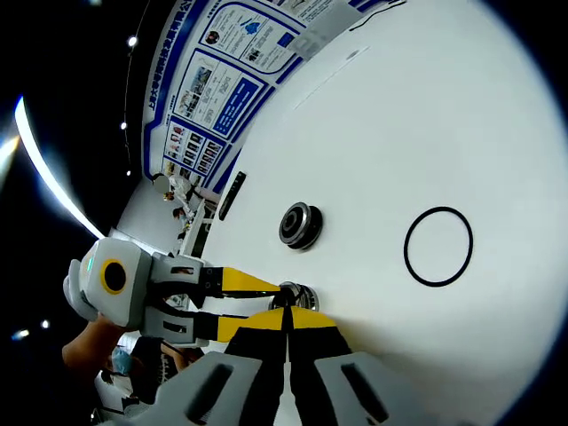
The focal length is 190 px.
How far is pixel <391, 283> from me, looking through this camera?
0.09 m
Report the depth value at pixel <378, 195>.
0.13 m
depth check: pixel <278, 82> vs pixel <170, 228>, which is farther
Pixel <170, 228>
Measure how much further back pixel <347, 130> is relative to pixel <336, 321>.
0.08 m
